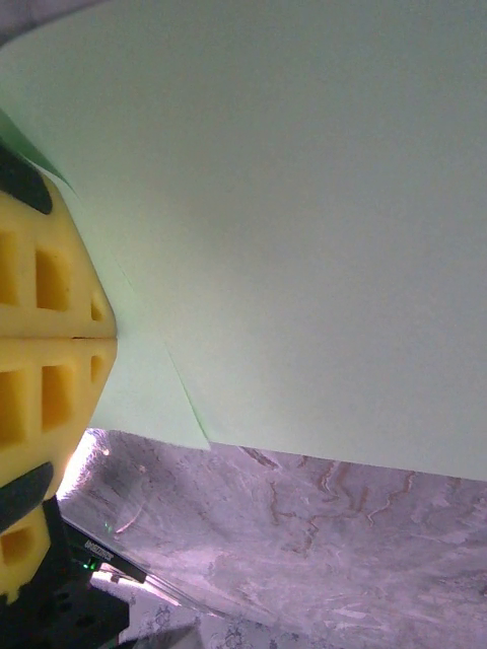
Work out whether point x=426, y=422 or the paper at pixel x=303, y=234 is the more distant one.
point x=426, y=422
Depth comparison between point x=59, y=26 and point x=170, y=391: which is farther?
point x=170, y=391
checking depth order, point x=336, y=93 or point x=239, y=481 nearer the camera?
point x=336, y=93
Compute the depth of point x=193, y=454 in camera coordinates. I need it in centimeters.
13.7cm
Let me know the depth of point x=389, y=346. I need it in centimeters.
7.3cm
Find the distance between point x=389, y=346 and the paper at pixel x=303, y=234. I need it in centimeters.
2.8cm
